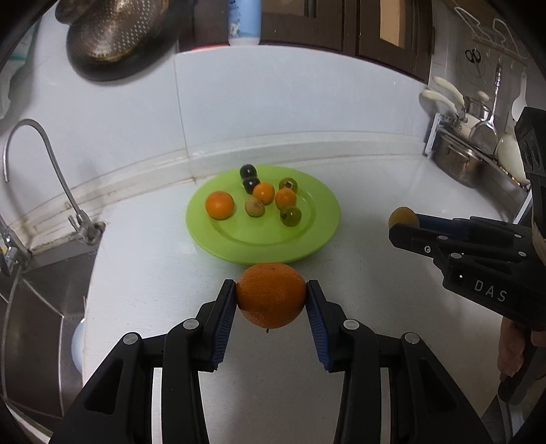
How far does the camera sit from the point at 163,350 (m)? 0.063 m
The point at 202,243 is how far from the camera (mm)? 237 mm
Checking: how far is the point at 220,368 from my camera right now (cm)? 15.5 cm
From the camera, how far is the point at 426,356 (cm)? 4.9 cm
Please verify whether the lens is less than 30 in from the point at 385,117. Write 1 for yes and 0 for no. 1
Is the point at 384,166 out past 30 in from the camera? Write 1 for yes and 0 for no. 0
